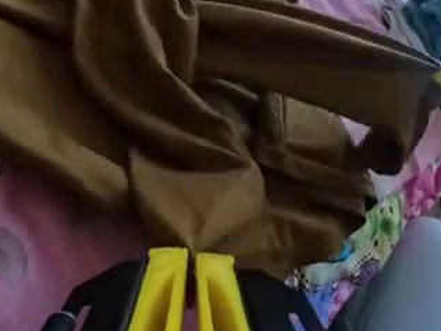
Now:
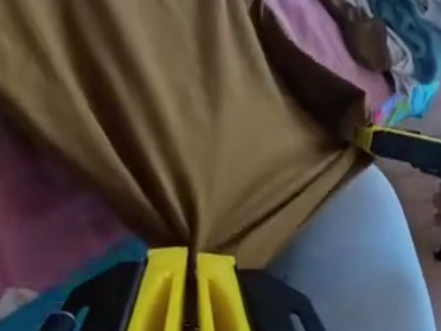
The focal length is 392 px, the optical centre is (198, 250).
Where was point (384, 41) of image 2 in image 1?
out of view
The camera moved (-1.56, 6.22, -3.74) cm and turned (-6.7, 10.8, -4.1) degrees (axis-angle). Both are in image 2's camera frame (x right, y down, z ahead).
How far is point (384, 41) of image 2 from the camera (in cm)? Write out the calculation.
In image 1: out of view, so can't triangulate
Depth ≈ 61.6 cm
